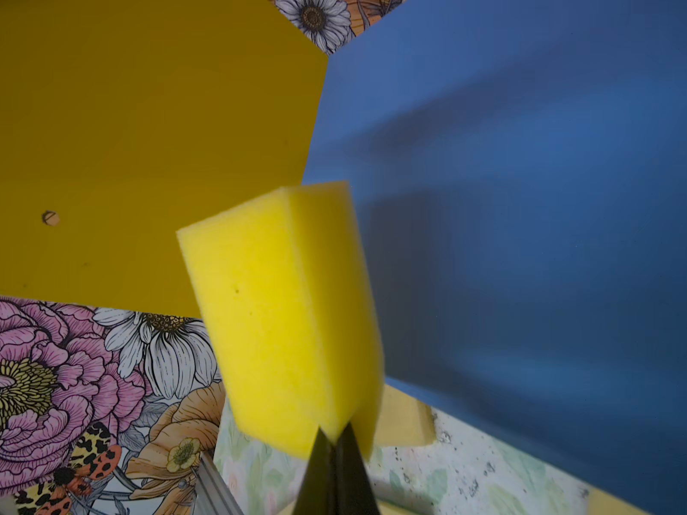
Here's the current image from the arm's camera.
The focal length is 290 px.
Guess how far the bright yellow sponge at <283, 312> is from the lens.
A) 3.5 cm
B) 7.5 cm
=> B
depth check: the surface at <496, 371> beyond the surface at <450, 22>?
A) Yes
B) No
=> B
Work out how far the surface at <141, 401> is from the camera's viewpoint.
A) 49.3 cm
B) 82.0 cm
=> A
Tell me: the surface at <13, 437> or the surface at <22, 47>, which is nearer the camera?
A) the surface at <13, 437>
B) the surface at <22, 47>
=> B
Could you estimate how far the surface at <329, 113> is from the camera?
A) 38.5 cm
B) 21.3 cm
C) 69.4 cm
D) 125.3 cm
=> B
